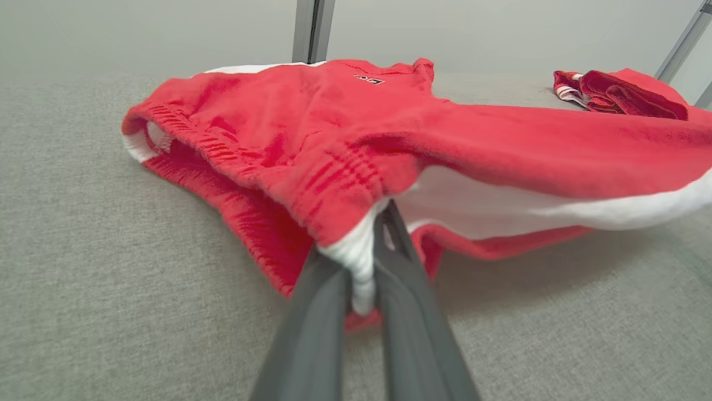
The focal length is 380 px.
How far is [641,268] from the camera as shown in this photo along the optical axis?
22.5cm

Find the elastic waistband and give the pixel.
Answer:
(310, 173)

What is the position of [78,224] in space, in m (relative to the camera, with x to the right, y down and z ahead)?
(-0.126, 0.011, 0.176)

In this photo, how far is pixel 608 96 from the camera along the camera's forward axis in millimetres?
396

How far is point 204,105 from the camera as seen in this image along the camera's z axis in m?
0.221

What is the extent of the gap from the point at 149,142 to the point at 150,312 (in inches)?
3.94

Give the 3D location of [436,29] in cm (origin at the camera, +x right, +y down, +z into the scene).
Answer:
(15.6, -33.1, 70.6)

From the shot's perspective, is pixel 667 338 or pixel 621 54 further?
pixel 621 54

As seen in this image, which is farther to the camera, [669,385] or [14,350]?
[669,385]

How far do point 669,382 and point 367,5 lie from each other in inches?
25.06

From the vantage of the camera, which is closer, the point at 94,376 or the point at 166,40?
the point at 94,376

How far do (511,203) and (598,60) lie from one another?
3.342 feet

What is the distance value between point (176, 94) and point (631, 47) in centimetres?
115.0

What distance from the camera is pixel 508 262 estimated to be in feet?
0.673

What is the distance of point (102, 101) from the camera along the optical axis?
10.47 inches

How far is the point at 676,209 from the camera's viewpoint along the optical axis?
17.9 cm

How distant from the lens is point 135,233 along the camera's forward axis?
0.584 feet

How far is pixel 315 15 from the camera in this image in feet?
2.029
